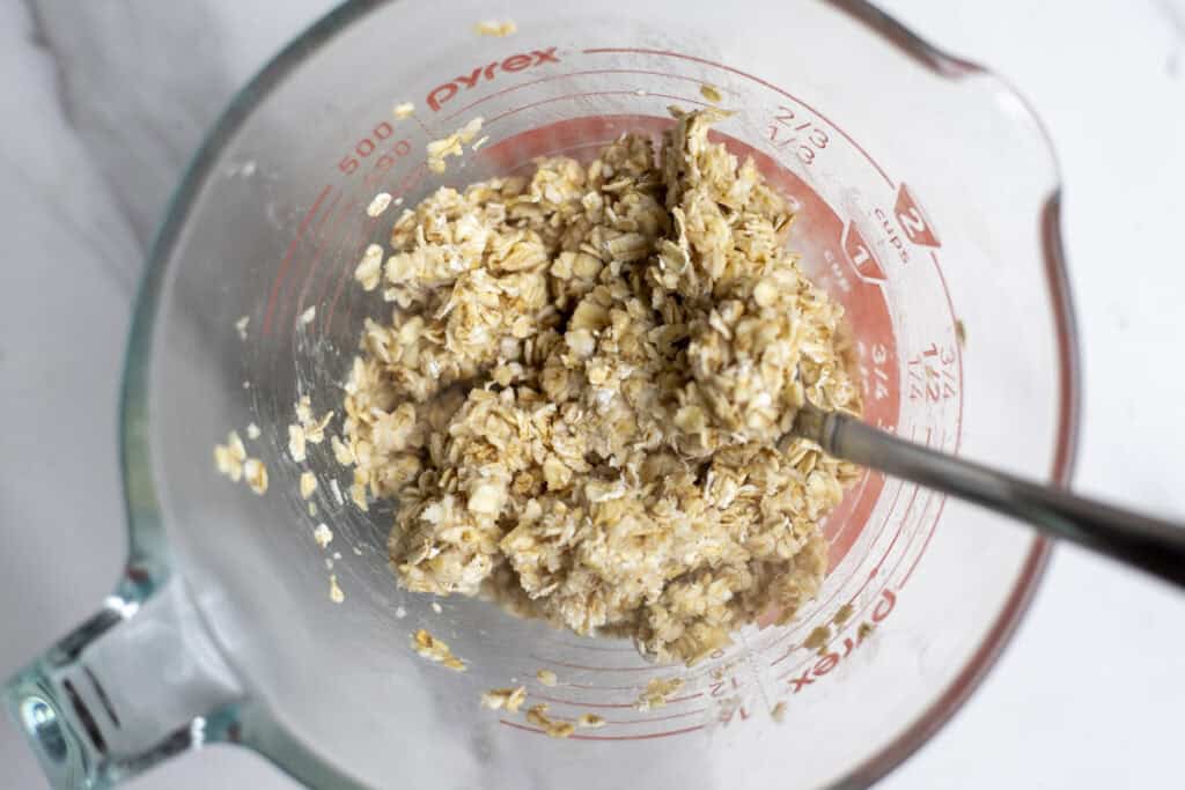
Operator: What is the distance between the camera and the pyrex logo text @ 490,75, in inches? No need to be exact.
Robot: 8 in
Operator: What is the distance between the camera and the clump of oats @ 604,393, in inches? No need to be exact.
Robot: 7 in
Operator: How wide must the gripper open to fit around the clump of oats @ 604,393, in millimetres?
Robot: 79 mm
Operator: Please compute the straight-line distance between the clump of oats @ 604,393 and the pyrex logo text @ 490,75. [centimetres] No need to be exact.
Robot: 5 cm
